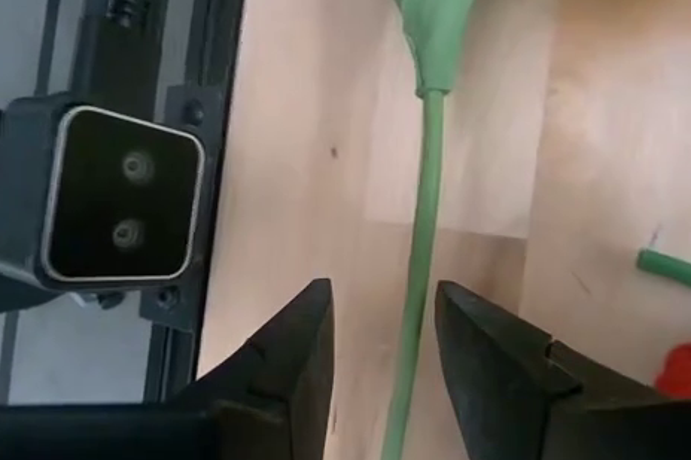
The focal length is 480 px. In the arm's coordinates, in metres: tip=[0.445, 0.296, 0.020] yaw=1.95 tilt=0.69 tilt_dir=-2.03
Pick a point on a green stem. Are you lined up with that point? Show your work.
Green stem: at (419, 230)
Going straight down, the gripper lands at: (413, 294)
Error right in the image ≈ 0.002 m
Error up in the image ≈ 0.016 m
Image right, in the arm's axes = (cos(yaw), sin(yaw)) = (cos(1.95), sin(1.95)) = (-0.370, 0.929)
Image up, in the arm's axes = (-sin(yaw), cos(yaw)) = (-0.929, -0.370)
Move = error right × image right + error up × image up = 0.002 × (-0.370, 0.929) + 0.016 × (-0.929, -0.370) = (-0.016, -0.004) m
Goal = tip + move = (0.445, 0.296) + (-0.016, -0.004) = (0.429, 0.292) m
Length of the move = √((-0.016)² + (-0.004)²) = 0.016 m
Lined up (within 0.02 m)? 0.016 < 0.02, so yes
